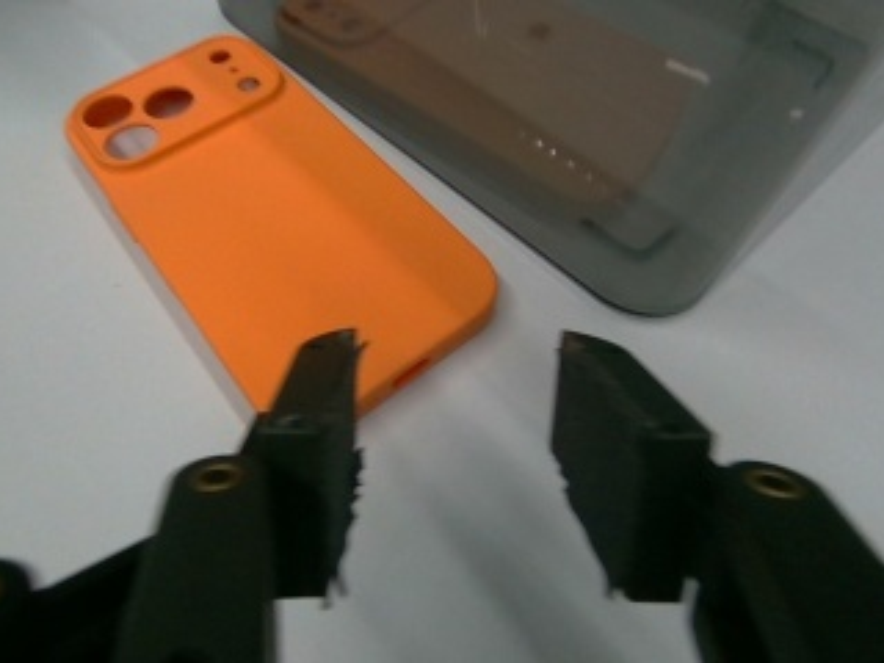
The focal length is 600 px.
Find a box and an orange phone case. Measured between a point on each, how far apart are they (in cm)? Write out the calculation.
Box: pixel (636, 122), depth ~ 20.5 cm
Orange phone case: pixel (296, 247), depth ~ 17.1 cm
Offset in the image plane ~ 12.0 cm
Depth offset = 20.5 - 17.1 = 3.4 cm
Distance = sqrt(offset in the image plane**2 + depth offset**2) = sqrt(12.0**2 + 3.4**2) = 12.5 cm
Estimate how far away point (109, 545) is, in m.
0.143
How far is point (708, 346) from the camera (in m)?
0.162
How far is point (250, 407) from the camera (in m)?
0.159
